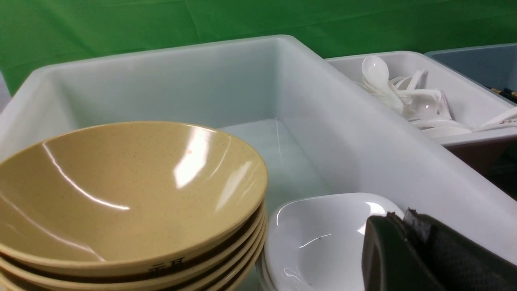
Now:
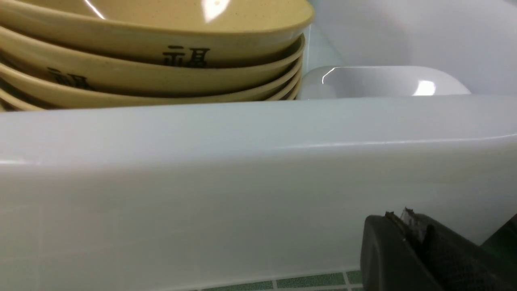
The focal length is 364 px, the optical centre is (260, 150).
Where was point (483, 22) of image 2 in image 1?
[407, 153]
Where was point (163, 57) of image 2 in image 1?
[149, 271]
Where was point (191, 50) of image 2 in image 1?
[170, 262]
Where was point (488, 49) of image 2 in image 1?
[414, 177]
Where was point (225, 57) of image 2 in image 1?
[197, 255]
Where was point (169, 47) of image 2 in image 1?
[152, 266]
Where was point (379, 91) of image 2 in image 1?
[334, 218]
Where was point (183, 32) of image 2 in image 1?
[163, 255]
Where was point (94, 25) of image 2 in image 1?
[95, 267]
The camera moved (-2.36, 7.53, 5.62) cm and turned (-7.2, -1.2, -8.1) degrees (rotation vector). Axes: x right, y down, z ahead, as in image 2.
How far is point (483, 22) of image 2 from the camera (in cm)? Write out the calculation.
Match in image 1: (407, 153)
Lens distortion: small
With the camera's turn undone = (407, 153) rotated by (7.2, 1.2, 8.1) degrees = (418, 129)
Parallax in y = 129 - 22 = 107 px
Pixels from centre = 129 - 150 = -21 px
Depth = (focal length * move down - pixels from centre * move ahead) / parallax = (364 * 7.53 - (-21) * 5.62) / 107 = (2740.92 - (-118.02)) / 107 = 2858.94 / 107 = 26.7 cm
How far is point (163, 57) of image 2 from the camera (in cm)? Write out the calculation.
Match in image 1: (149, 271)
Lens distortion: small
With the camera's turn undone = (149, 271) rotated by (7.2, 1.2, 8.1) degrees = (148, 206)
Parallax in y = 206 - 57 = 149 px
Pixels from centre = 206 - 150 = 56 px
Depth = (focal length * move down - pixels from centre * move ahead) / parallax = (364 * 7.53 - 56 * 5.62) / 149 = (2740.92 - 314.72) / 149 = 2426.2 / 149 = 16.3 cm
